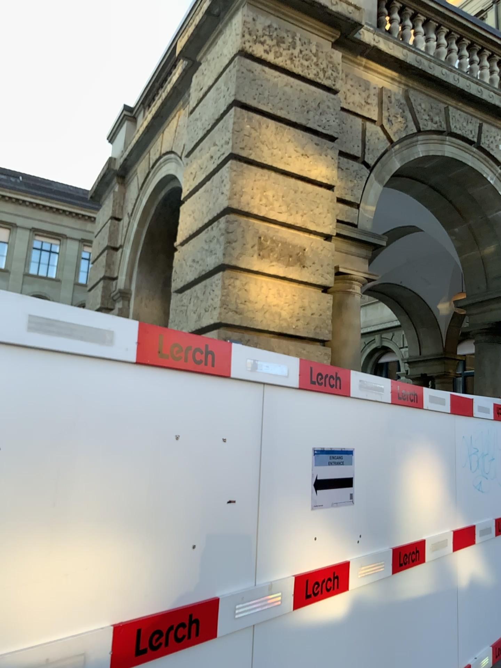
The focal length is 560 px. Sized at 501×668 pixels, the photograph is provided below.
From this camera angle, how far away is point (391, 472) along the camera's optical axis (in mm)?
3385

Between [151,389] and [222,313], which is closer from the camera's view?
[151,389]

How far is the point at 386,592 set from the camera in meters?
3.24

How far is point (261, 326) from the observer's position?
15.7ft

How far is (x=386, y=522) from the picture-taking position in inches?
130

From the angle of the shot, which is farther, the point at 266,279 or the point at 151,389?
the point at 266,279

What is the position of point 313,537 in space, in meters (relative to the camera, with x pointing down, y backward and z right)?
(1.02, -2.71, 0.31)

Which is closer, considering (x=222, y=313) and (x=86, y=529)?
(x=86, y=529)

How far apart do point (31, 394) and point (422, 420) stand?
2824 millimetres

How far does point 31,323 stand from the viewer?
1676mm

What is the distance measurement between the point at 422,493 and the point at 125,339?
2590mm

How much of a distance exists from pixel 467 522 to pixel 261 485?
258 cm

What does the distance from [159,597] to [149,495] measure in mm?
360

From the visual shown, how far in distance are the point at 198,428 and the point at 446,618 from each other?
278 centimetres

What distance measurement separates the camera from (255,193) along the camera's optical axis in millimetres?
4973

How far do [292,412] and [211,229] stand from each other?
2.69 metres

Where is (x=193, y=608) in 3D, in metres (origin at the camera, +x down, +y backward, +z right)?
(1.04, -2.07, -0.21)

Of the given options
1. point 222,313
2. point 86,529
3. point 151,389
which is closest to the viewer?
point 86,529

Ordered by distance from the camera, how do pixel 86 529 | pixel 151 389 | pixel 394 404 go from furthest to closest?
pixel 394 404, pixel 151 389, pixel 86 529

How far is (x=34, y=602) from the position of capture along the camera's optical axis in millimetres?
1619

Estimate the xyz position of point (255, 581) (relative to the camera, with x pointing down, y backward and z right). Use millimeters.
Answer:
(1077, -2369, 26)

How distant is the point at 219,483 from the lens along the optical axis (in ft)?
7.39

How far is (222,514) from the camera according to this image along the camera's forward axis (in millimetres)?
2250
